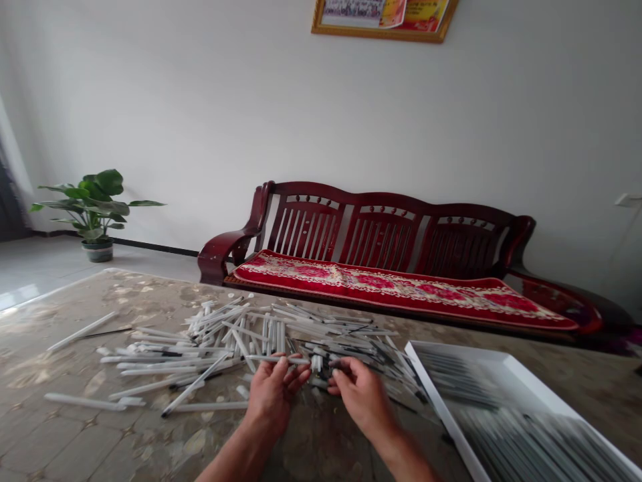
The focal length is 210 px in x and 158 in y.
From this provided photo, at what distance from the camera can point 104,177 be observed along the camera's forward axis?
1258mm

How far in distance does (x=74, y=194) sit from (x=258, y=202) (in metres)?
1.115

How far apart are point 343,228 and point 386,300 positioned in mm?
652

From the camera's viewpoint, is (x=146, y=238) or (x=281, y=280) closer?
(x=281, y=280)

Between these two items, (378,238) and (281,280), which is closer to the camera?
(281,280)

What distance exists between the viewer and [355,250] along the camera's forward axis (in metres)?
1.420

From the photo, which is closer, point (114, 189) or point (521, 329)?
point (521, 329)

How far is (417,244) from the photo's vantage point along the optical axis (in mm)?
1458

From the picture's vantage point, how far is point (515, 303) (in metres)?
1.222

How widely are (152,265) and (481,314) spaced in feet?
7.086

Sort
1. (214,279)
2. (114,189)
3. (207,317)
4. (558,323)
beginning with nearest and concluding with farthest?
(207,317) < (214,279) < (558,323) < (114,189)

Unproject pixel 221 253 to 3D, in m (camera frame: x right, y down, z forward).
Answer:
(-0.442, 0.075, 0.903)

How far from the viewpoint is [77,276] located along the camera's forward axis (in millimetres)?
1382

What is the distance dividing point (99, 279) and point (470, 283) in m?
1.859

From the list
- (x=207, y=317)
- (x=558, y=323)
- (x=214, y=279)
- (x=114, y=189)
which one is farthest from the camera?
(x=114, y=189)

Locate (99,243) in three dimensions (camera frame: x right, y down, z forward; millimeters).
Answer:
(-1612, 21, 1408)

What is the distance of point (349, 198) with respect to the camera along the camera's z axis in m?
1.401

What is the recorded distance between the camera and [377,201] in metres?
1.413

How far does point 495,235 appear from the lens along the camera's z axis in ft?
4.787

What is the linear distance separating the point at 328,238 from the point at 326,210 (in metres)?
0.241

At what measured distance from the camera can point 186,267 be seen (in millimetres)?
1683

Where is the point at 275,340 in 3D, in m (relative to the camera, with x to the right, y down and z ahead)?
(-0.107, 0.305, 0.484)

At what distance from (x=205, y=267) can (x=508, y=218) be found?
178.1 centimetres
